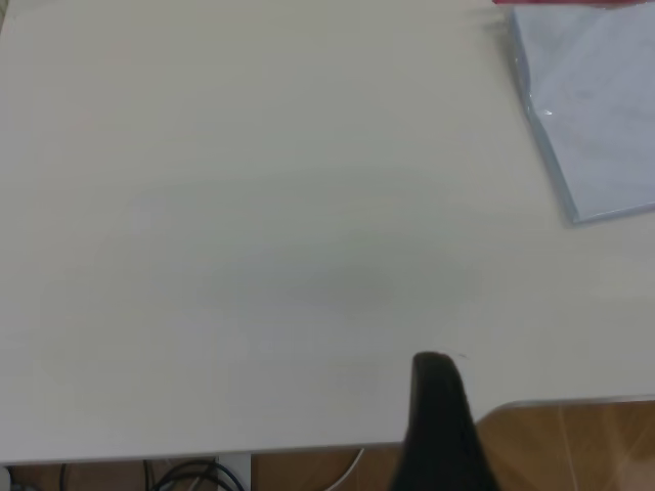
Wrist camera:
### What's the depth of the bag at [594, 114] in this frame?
55.9 cm

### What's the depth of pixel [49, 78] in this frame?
59.4 cm

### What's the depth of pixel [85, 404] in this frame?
45.9 cm

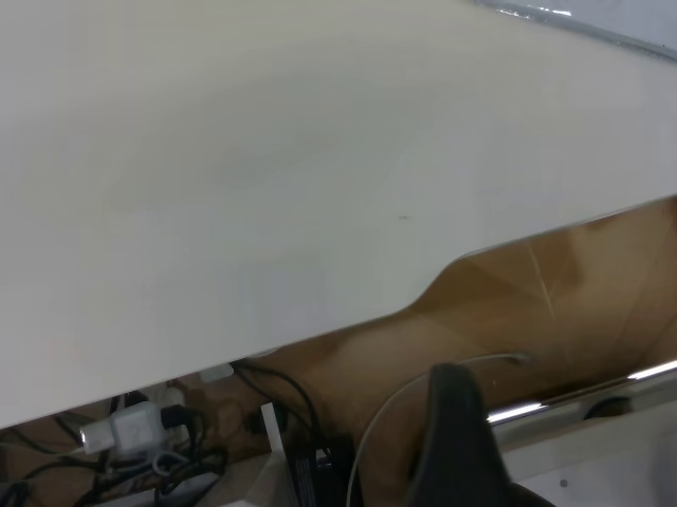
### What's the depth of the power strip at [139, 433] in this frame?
103.7 cm

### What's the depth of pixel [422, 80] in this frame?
45.2 cm

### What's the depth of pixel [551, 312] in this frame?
121.7 cm

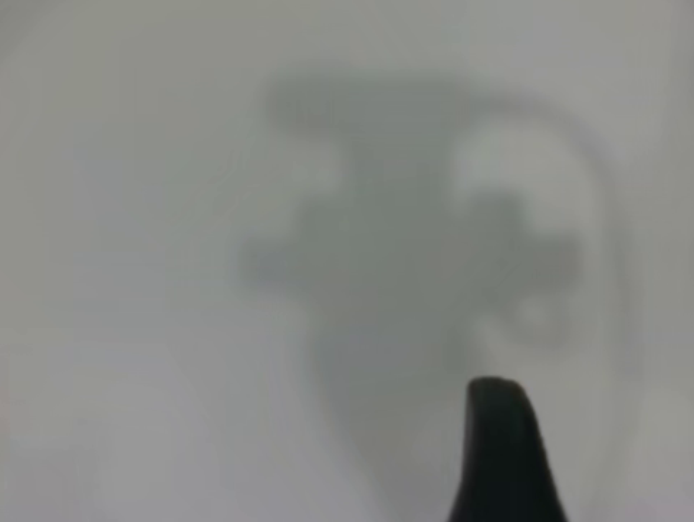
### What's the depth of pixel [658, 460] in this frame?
43.6 cm

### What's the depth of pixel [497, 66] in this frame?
41.8 cm

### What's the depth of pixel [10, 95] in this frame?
44.4 cm

